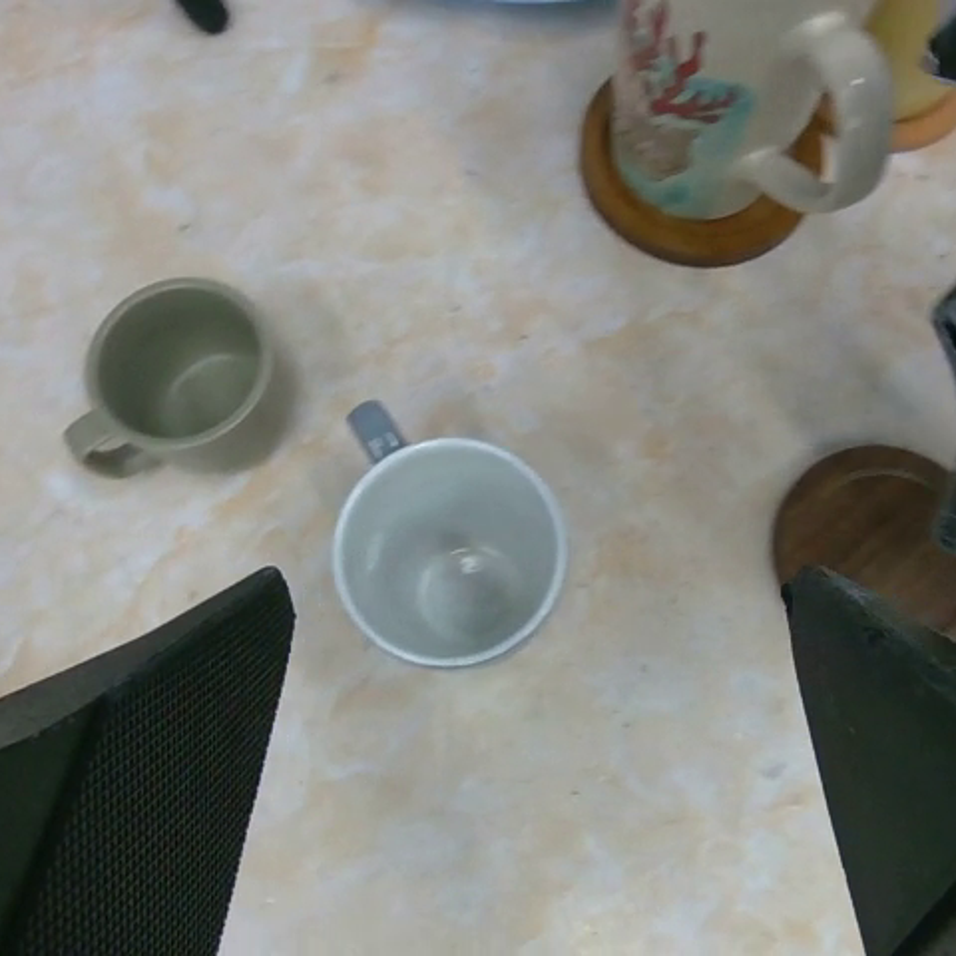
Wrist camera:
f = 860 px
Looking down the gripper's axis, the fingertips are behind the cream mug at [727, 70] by 199 mm.
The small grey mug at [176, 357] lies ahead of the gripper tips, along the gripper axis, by 174 mm.
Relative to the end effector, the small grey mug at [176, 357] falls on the left.
